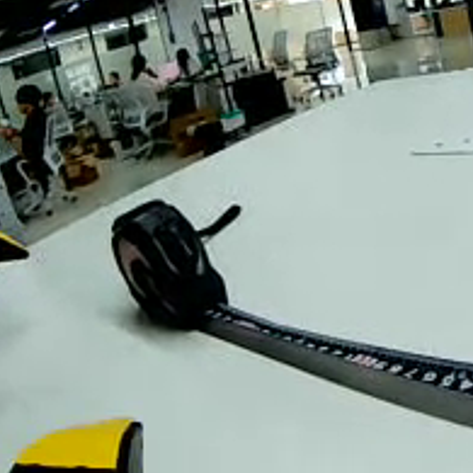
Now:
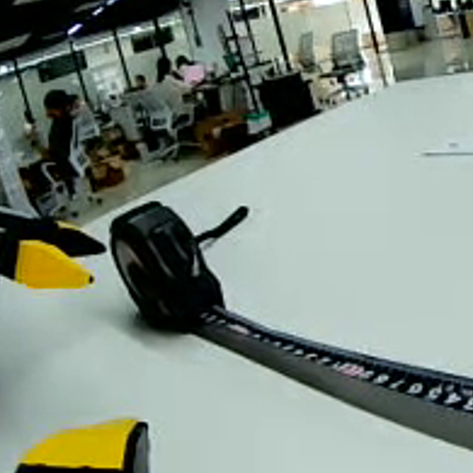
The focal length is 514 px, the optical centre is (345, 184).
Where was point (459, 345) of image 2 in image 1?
[460, 335]
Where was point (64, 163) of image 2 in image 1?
[38, 161]
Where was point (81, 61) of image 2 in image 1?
[55, 58]
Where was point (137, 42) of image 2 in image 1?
[111, 39]
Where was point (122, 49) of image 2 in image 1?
[96, 46]
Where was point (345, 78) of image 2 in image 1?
[319, 77]
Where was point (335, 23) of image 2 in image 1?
[309, 21]
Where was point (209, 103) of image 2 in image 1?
[183, 100]
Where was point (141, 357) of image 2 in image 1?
[146, 354]
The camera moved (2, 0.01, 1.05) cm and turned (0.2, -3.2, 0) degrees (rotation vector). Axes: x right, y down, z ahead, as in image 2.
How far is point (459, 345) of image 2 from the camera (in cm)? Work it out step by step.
In image 1: (460, 335)
Lens distortion: too large to triangulate
Depth ≈ 25.4 cm
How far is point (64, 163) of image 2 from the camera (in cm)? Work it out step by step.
In image 1: (38, 161)
Lens distortion: too large to triangulate
Depth ≈ 402.1 cm
